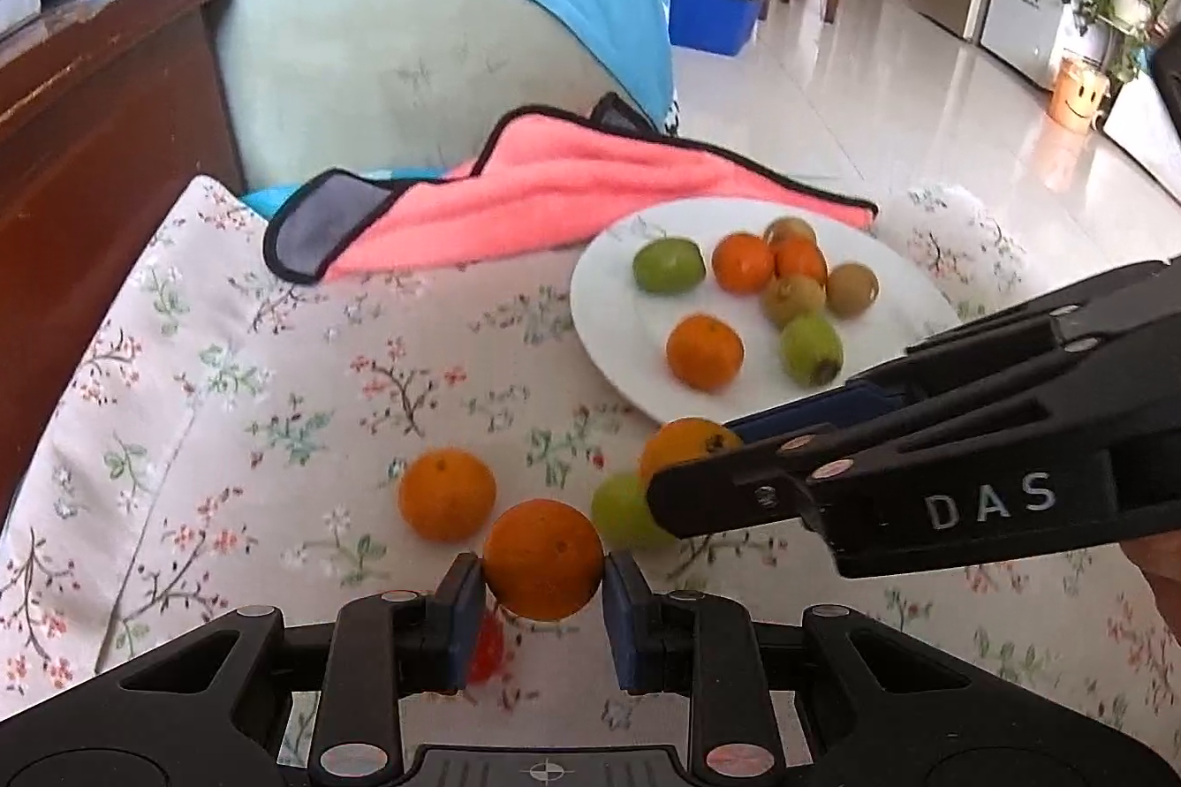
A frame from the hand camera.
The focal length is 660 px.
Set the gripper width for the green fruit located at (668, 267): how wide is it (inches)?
about 1.4 inches

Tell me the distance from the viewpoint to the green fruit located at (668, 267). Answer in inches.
about 12.1 inches

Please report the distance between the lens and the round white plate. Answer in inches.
about 11.7 inches

